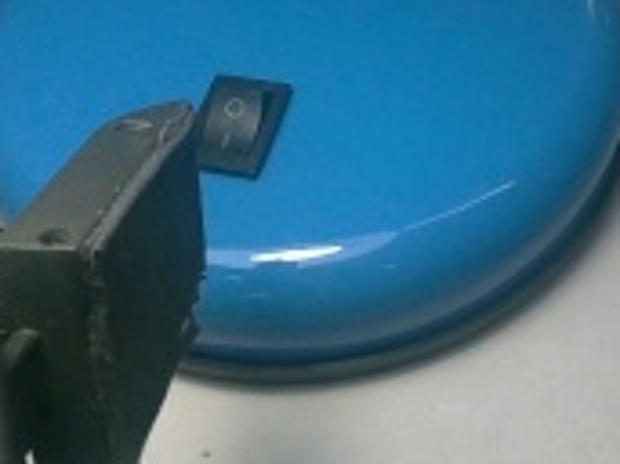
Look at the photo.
**Question:** distance the spot at pixel (451,88) and the black rocker switch @ (248,121)
A rough figure will do.
**Answer:** The distance is about 4 centimeters.

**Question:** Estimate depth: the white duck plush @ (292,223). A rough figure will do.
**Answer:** I don't see the white duck plush anywhere in the frame.

**Question:** Say the depth of the spot at pixel (135,175). A rough figure will do.
**Answer:** Around 8 centimeters.

**Question:** Which of these two is further from the camera: the spot at pixel (360,106), the spot at pixel (45,396)?
**Answer:** The more distant is the spot at pixel (360,106).

